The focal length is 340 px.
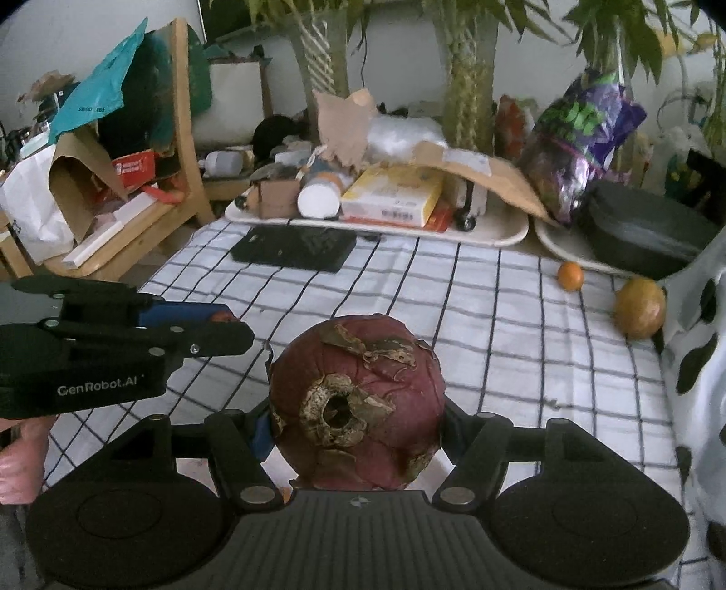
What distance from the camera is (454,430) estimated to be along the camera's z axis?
3.81 inches

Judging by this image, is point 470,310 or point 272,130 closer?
point 470,310

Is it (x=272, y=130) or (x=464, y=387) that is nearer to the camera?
(x=464, y=387)

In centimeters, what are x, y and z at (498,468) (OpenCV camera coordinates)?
(3.1, 3.3, 6.5)

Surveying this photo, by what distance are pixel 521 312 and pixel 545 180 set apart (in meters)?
0.186

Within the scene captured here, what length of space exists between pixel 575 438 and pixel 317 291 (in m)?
0.287

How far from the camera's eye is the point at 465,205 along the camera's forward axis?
0.400 metres

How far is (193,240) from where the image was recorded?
45.4 centimetres

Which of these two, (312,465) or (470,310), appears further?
(470,310)

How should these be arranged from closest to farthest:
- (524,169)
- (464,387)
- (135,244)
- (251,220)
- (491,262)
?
(464,387), (491,262), (524,169), (251,220), (135,244)

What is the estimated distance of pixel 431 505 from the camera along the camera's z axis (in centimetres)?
5.5

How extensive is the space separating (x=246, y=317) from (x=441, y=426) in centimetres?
25.7

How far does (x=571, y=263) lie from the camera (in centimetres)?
29.2

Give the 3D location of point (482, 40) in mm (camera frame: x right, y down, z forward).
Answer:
(157, -353, 306)

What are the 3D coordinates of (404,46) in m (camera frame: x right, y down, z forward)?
(0.127, -0.761, 0.734)

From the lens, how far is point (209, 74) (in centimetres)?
69.5

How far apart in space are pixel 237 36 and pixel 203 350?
1.175 metres

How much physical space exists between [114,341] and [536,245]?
39.6 cm

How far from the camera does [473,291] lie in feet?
1.020

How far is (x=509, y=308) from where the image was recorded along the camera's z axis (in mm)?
290

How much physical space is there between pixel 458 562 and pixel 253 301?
326 millimetres

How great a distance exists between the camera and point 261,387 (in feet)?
0.853

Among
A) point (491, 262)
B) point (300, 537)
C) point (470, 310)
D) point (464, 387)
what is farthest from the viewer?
point (491, 262)
